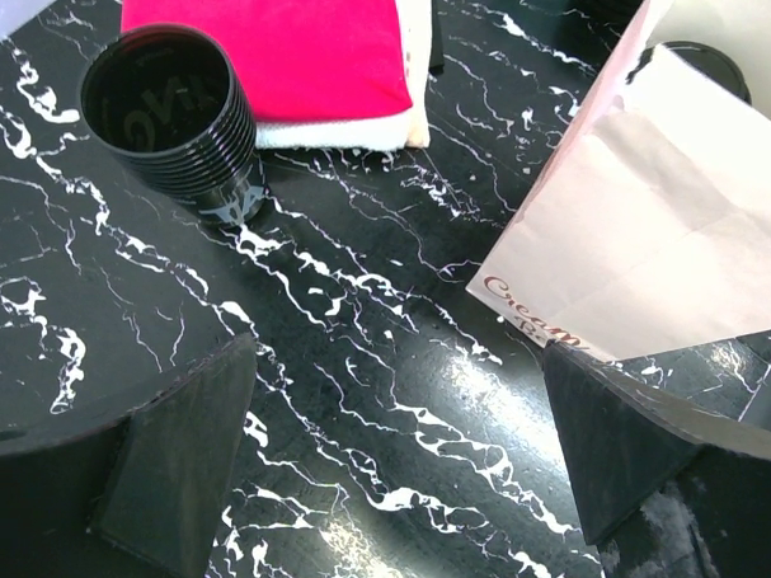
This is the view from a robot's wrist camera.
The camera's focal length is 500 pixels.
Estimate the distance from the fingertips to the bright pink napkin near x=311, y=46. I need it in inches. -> 12.9 inches.
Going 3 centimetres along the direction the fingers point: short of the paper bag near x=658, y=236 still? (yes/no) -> Yes.
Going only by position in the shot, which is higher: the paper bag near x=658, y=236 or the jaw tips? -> The paper bag near x=658, y=236.
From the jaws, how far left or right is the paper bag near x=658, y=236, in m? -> Right 0.104 metres.
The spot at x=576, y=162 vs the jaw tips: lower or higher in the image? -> Higher.
